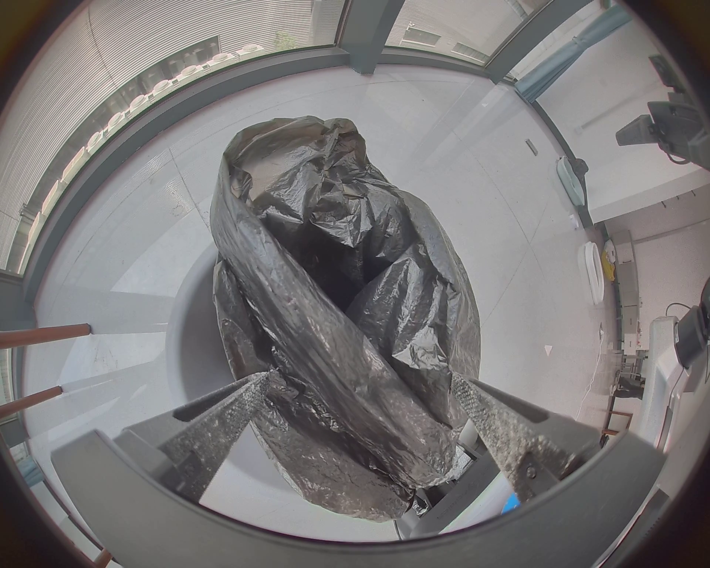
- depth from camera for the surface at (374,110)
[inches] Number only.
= 17.5
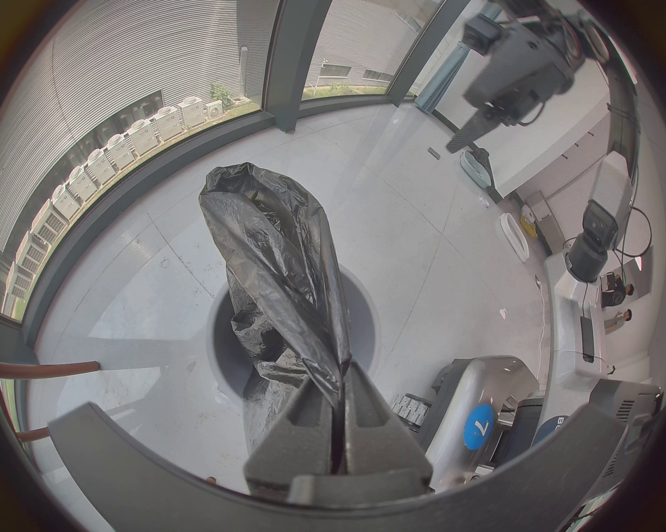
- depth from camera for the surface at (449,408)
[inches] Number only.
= 10.5
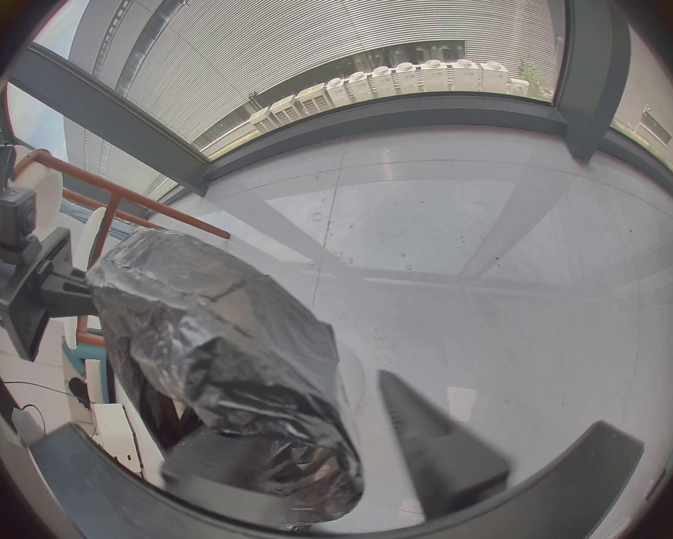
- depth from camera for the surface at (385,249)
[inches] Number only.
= 15.3
